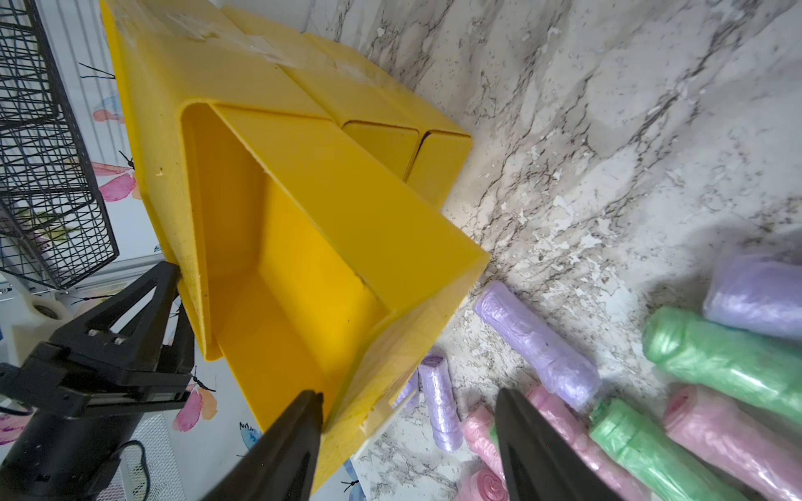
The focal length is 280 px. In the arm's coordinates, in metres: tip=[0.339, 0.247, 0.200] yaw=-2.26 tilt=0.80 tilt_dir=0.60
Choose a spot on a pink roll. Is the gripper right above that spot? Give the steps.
Pink roll: at (706, 423)
Going straight down, the gripper lands at: (573, 269)
Offset right in the image ≈ 0.088 m
Offset up in the image ≈ -0.064 m
Image right, in the arm's axes = (cos(yaw), sin(yaw)) = (cos(-2.26), sin(-2.26)) = (-0.636, -0.772)
Image up, in the arm's axes = (-sin(yaw), cos(yaw)) = (0.772, -0.636)
Move = offset right × image right + offset up × image up = 0.088 × (-0.636, -0.772) + (-0.064) × (0.772, -0.636) = (-0.105, -0.027) m
New position = tip + move = (0.339, 0.247) + (-0.105, -0.027) = (0.234, 0.220) m
Length of the move = √((-0.105)² + (-0.027)²) = 0.108 m
Lined up (within 0.02 m)? 0.108 ≥ 0.02, so no
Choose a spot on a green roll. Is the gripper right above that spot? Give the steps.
Green roll: at (728, 359)
Going straight down, the gripper lands at: (573, 269)
Offset right in the image ≈ 0.087 m
Offset up in the image ≈ -0.021 m
Image right, in the arm's axes = (cos(yaw), sin(yaw)) = (cos(-2.26), sin(-2.26)) = (-0.636, -0.772)
Image up, in the arm's axes = (-sin(yaw), cos(yaw)) = (0.772, -0.636)
Move = offset right × image right + offset up × image up = 0.087 × (-0.636, -0.772) + (-0.021) × (0.772, -0.636) = (-0.072, -0.054) m
New position = tip + move = (0.339, 0.247) + (-0.072, -0.054) = (0.267, 0.193) m
Length of the move = √((-0.072)² + (-0.054)²) = 0.090 m
Lined up (within 0.02 m)? 0.090 ≥ 0.02, so no
